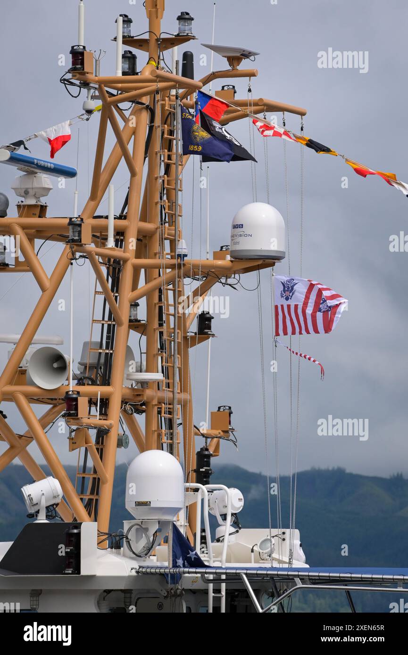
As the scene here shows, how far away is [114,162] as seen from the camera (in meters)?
28.2

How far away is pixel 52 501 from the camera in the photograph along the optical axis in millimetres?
23641

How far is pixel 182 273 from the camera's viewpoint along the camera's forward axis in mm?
27516

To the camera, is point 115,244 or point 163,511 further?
point 115,244

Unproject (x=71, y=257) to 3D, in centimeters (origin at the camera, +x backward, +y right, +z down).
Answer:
(-2575, -270, -144)

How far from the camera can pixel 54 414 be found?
2773 cm

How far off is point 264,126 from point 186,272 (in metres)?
4.02

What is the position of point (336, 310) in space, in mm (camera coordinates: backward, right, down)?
(-27141, 2848, -361)

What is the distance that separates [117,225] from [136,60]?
389cm

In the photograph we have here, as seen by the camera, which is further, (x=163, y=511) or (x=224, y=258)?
(x=224, y=258)

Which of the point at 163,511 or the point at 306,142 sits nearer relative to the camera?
the point at 163,511

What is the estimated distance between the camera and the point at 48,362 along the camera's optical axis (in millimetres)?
26953

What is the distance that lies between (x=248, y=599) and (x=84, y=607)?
150 inches

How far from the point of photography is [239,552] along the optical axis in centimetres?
2714

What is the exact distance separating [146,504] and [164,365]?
5.84 metres

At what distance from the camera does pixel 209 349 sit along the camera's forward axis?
2992 centimetres

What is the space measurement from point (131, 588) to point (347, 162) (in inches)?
445

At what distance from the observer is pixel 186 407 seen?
2959 cm

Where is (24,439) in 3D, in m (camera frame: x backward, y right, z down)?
(-28.34, -4.04, 2.53)

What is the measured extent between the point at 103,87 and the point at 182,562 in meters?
10.00

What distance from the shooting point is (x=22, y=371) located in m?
27.2
